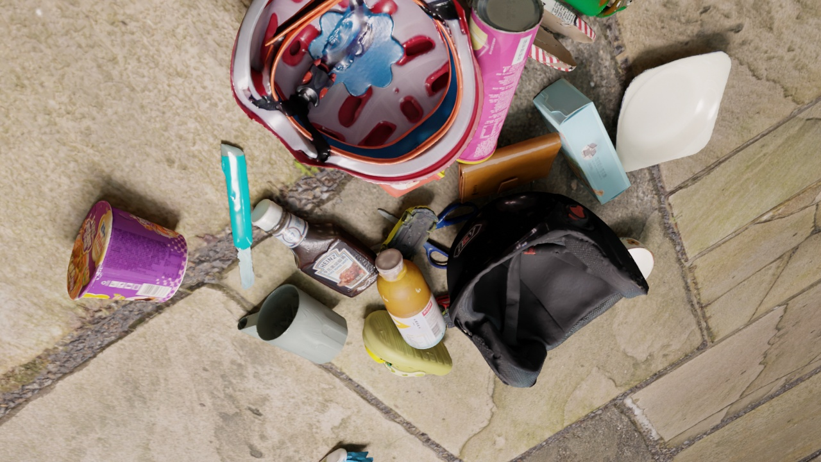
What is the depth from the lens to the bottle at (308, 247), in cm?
77.6
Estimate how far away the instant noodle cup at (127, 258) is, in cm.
67.0
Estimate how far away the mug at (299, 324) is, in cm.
84.0
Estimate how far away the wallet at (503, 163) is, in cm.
78.3
